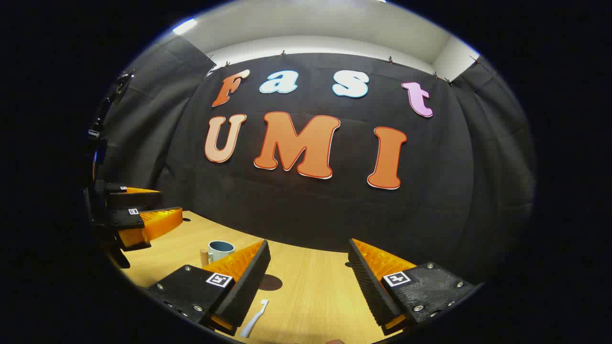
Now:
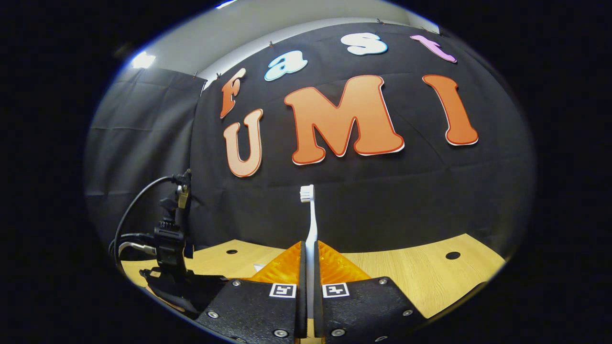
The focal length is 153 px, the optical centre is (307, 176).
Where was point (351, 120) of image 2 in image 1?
[302, 148]
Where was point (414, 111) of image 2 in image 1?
[351, 153]
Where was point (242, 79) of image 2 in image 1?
[242, 80]
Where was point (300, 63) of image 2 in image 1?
[291, 87]
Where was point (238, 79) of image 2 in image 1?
[239, 78]
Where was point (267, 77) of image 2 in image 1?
[261, 88]
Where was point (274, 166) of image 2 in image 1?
[238, 163]
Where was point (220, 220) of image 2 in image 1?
[182, 191]
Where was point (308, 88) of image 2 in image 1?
[284, 112]
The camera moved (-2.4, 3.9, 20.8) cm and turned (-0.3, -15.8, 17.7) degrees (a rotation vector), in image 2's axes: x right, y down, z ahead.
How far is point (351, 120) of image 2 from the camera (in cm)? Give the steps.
In image 1: (302, 148)
Lens distortion: too large to triangulate
Depth ≈ 42.9 cm
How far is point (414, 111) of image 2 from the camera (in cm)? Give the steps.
In image 1: (351, 153)
Lens distortion: too large to triangulate
Depth ≈ 34.3 cm
